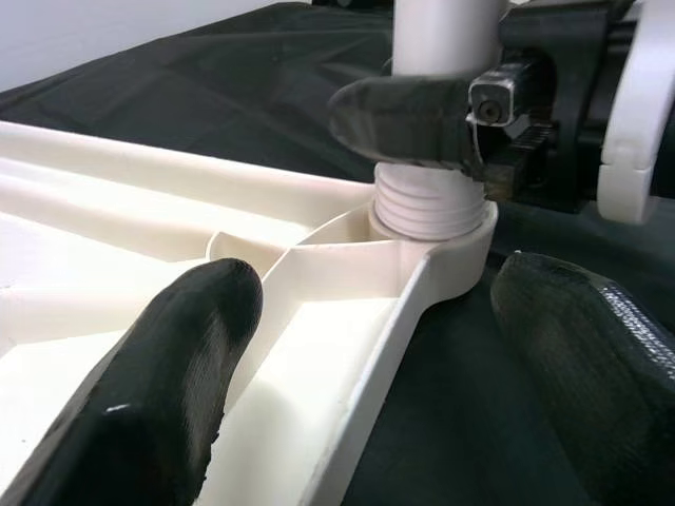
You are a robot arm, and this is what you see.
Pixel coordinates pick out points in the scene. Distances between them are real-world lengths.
The spot at (165,361) and the spot at (402,203) are 4.3 inches apart.
The depth of the spot at (280,333) is 6.4 inches.
From the look of it, the spot at (559,42) is 3.8 inches from the camera.
From the viewpoint of this photo, the spot at (570,319) is 2.8 inches away.
The camera is separated from the spot at (402,203) by 6.0 inches.
The camera is separated from the spot at (656,108) by 3.5 inches.
